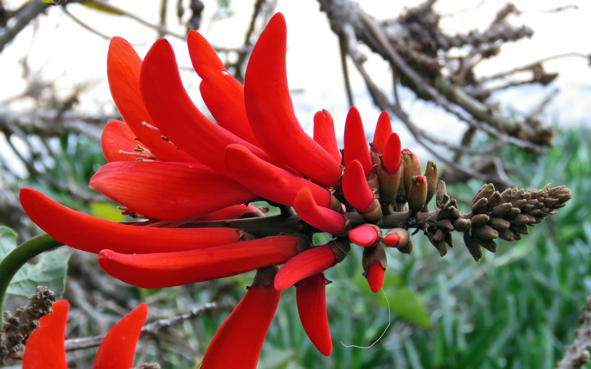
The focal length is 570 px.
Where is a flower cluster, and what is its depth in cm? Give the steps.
Location: (248, 170)
Endpoints: (25, 191), (567, 199)
Size in the image = sqrt((567 - 25)**2 + (199 - 191)**2) = 542 px
Real size ~ 14.3 cm
Depth = focal length * real size / size in the image = 570 * 14.3 / 542 = 15.0 cm
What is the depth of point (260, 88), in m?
0.144
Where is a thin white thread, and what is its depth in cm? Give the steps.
Location: (384, 331)
Endpoints: (360, 348), (389, 301)
Size in the image = sqrt((389 - 360)**2 + (348 - 301)**2) = 55 px
Real size ~ 1.5 cm
Depth = focal length * real size / size in the image = 570 * 1.5 / 55 = 15.5 cm
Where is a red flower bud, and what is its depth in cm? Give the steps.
Location: (314, 311)
Endpoints: (308, 277), (323, 354)
Size in the image = sqrt((323 - 308)**2 + (354 - 277)**2) = 78 px
Real size ~ 2.1 cm
Depth = focal length * real size / size in the image = 570 * 2.1 / 78 = 15.3 cm
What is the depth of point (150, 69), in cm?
13.9
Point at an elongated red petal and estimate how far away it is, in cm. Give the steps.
Location: (113, 231)
Endpoints: (28, 215), (237, 241)
Size in the image = sqrt((237 - 28)**2 + (241 - 215)**2) = 211 px
Real size ~ 5.2 cm
Depth = focal length * real size / size in the image = 570 * 5.2 / 211 = 14.0 cm
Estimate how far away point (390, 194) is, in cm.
15.7
